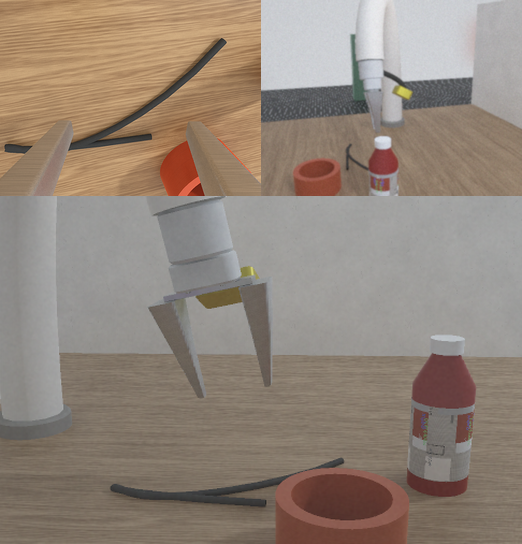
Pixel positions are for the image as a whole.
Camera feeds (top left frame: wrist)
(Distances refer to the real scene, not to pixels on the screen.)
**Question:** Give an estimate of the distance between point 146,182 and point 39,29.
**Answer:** They're about 22.6 centimeters apart.

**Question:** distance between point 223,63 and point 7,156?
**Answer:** About 24.1 centimeters, straight-line.

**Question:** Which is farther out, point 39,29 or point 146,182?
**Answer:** That would be point 146,182.

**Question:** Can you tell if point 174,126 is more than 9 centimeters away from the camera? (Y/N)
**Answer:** Y

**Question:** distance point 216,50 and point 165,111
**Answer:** I get 8.0 centimeters.

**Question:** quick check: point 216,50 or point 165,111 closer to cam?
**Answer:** Point 216,50, by the look of it.

